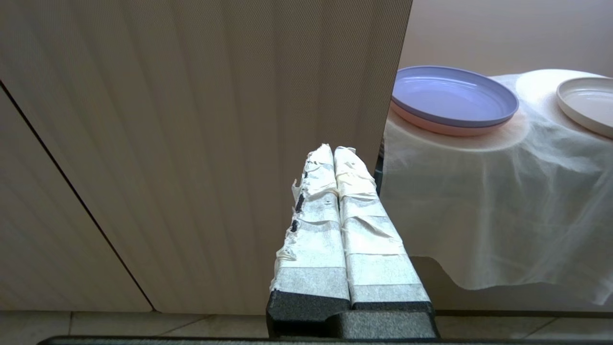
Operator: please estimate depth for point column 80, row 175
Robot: 15.4 inches
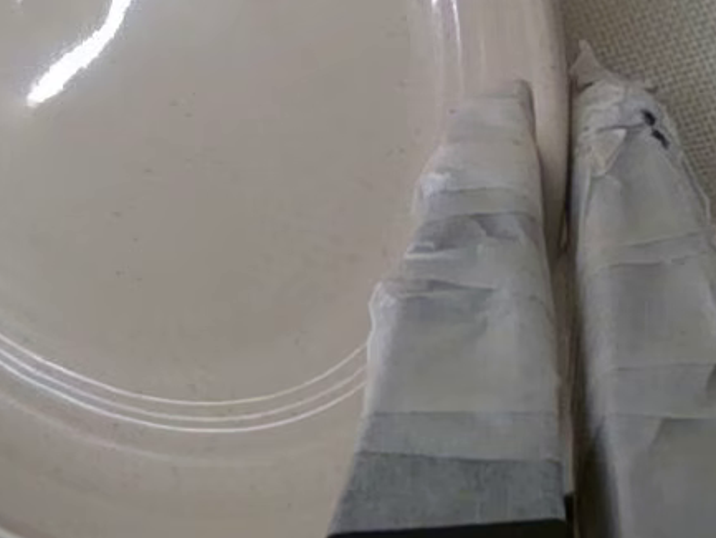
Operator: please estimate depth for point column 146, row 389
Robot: 8.5 inches
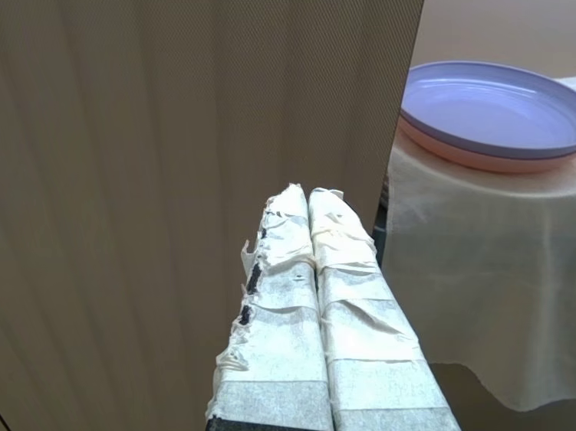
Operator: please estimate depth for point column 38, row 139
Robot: 12.9 inches
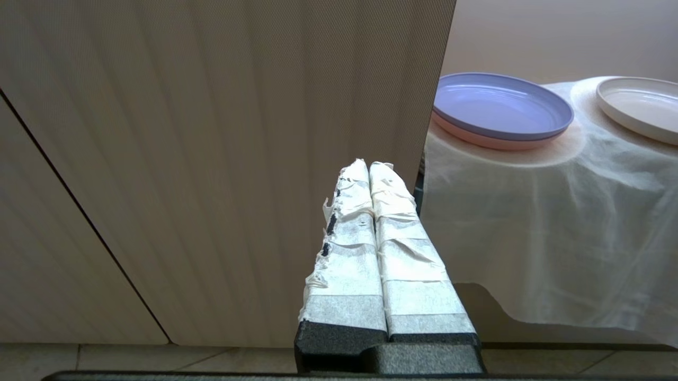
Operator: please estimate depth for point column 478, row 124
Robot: 18.3 inches
